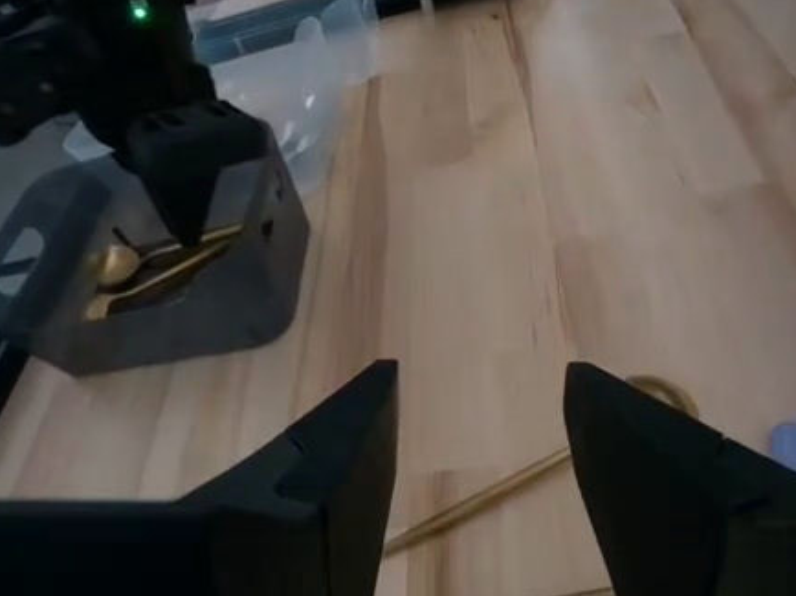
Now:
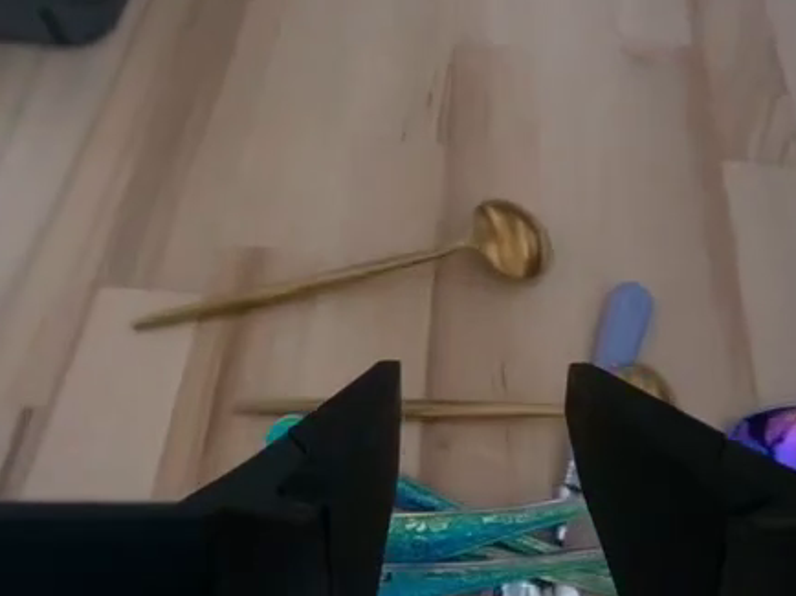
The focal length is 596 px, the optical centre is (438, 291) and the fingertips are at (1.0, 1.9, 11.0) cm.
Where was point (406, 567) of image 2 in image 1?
out of view
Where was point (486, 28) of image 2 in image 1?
[576, 222]
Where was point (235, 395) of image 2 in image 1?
out of view
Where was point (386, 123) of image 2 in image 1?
[516, 336]
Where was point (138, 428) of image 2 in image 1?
out of view
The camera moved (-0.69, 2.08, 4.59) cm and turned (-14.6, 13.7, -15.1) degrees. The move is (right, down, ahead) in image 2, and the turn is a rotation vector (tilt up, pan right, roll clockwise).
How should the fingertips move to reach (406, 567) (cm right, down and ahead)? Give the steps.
Match in image 1: out of view, so can't triangulate
Depth ~ 19.7 cm
Right of the camera = (x - centre x) * depth / focal length = (406 - 438) * 19.7 / 596 = -1.1 cm
Down from the camera = (y - centre y) * depth / focal length = (567 - 291) * 19.7 / 596 = 9.1 cm
From the fingertips = (right, down, depth) - fingertips = (-1.1, 9.1, 19.7) - (1.0, 1.9, 11.0) = (-2.1, 7.2, 8.7) cm
Between the fingers? no
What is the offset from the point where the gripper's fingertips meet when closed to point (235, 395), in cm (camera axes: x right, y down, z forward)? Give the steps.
Match in image 1: out of view, so can't triangulate
Depth ~ 22.6 cm
Right of the camera = (x - centre x) * depth / focal length = (235 - 438) * 22.6 / 596 = -7.7 cm
Down from the camera = (y - centre y) * depth / focal length = (395 - 291) * 22.6 / 596 = 3.9 cm
From the fingertips = (right, down, depth) - fingertips = (-7.7, 3.9, 22.6) - (1.0, 1.9, 11.0) = (-8.7, 2.0, 11.6) cm
Between the fingers? no
